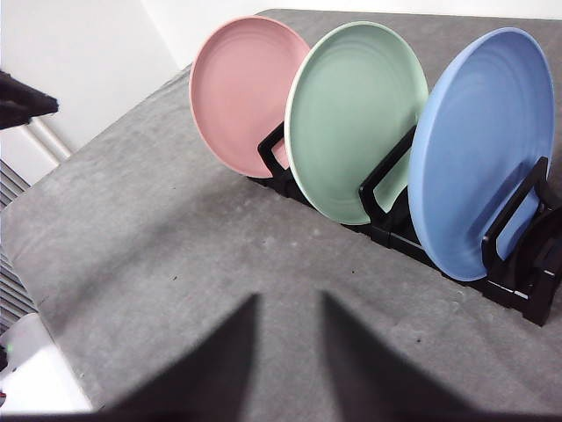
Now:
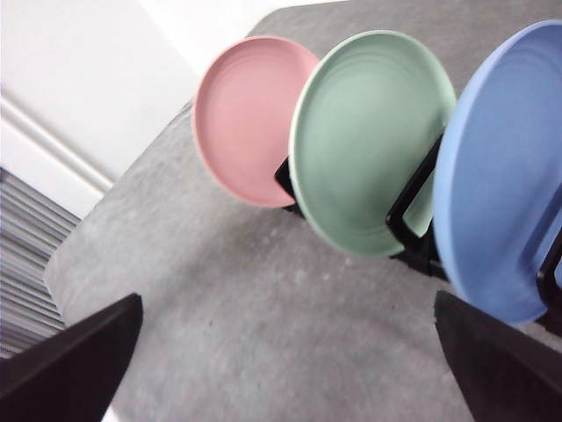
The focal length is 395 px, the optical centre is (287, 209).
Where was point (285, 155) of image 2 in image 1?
[269, 131]
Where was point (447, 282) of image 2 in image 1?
[404, 252]
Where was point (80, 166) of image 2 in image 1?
[39, 131]
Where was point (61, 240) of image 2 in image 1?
[5, 204]
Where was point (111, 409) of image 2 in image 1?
[60, 348]
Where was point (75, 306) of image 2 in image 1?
[28, 255]
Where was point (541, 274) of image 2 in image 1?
[486, 238]
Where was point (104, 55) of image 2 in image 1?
[84, 24]
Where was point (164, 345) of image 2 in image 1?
[124, 296]
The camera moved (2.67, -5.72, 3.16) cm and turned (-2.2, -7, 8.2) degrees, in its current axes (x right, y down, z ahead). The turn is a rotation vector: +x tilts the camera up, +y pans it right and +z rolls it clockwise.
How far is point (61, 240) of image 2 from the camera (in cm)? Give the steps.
Same point in image 1: (5, 204)
Lens distortion: small
With the camera's turn undone = (5, 204) rotated by (2.2, 7, -8.2) degrees = (73, 224)
Shift in y = 224 − 240 = -16 px
Pixels from centre = 224 − 209 = 15 px
Depth = (focal length × move down − pixels from centre × move ahead) ÷ shift = (395 × (-5.72) − 15 × 3.16) ÷ (-16) = (-2259.4 − 47.4) ÷ (-16) = -2306.8 ÷ (-16) = 144.2 cm
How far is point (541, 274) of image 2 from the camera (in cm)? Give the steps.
Same point in image 1: (486, 238)
Lens distortion: small
With the camera's turn undone = (486, 238) rotated by (2.2, 7, -8.2) degrees = (552, 190)
Shift in y = 190 − 274 = -84 px
Pixels from centre = 190 − 209 = -19 px
Depth = (focal length × move down − pixels from centre × move ahead) ÷ shift = (395 × (-5.72) − (-19) × 3.16) ÷ (-84) = (-2259.4 − (-60.04)) ÷ (-84) = -2199.36 ÷ (-84) = 26.2 cm
